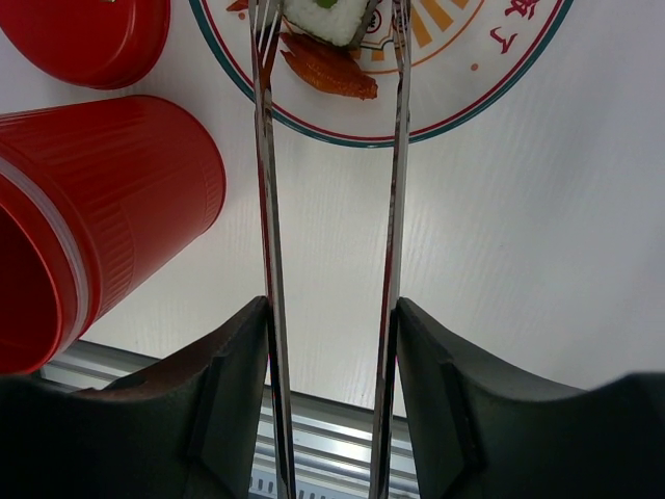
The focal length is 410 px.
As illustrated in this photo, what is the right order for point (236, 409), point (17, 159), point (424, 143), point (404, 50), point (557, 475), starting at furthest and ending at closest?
point (424, 143) → point (404, 50) → point (17, 159) → point (236, 409) → point (557, 475)

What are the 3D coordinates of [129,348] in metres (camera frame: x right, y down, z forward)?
(-0.189, 0.086, 0.369)

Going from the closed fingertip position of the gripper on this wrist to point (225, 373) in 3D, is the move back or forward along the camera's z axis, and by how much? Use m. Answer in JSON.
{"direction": "back", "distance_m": 0.060}

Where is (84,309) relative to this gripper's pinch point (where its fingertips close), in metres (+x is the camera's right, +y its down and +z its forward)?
(-0.102, 0.003, 0.016)

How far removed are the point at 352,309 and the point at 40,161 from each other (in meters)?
0.21

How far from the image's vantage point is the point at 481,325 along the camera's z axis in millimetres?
297

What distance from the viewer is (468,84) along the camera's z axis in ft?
0.72

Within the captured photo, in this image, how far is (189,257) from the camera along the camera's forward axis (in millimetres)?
315

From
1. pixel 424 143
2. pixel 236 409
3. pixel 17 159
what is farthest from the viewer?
pixel 424 143

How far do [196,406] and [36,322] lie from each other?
0.18 m

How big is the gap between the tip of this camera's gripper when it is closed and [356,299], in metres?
0.16

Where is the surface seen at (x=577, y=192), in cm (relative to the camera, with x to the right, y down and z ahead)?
(14.7, -3.7, 24.6)

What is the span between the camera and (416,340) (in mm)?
111

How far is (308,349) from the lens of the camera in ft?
1.09

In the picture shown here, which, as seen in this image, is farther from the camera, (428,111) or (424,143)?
(424,143)

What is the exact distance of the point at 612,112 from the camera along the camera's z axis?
22.5 centimetres

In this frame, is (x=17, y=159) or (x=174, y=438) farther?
(x=17, y=159)

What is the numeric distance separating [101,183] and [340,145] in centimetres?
12.4

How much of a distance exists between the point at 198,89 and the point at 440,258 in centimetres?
19.3

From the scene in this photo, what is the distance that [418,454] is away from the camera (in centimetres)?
11.1

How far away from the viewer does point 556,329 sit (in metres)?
0.29

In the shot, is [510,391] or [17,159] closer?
[510,391]

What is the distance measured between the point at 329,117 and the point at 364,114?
0.066ft

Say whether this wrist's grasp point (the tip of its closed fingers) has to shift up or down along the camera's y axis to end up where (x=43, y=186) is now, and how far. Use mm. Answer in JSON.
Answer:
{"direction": "up", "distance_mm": 44}

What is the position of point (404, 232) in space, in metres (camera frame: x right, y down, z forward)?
(0.046, -0.015, 0.276)

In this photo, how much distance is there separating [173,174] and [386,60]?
0.442ft

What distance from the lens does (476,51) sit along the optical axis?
0.21 m
